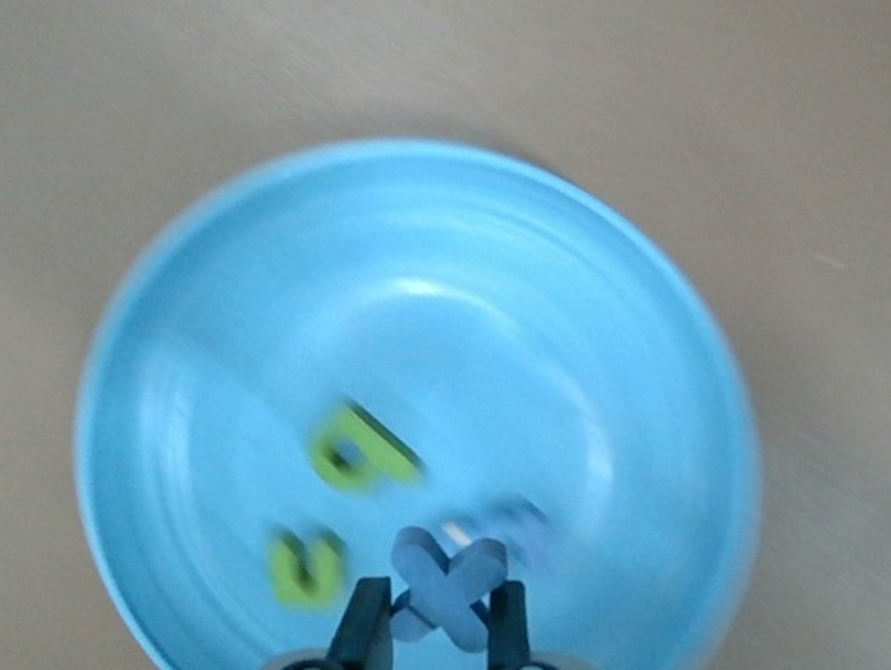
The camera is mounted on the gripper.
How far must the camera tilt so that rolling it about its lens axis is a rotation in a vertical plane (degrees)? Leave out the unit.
80
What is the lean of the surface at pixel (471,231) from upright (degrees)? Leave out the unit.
69
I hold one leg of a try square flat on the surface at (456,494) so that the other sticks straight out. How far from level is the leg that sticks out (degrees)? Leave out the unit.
89
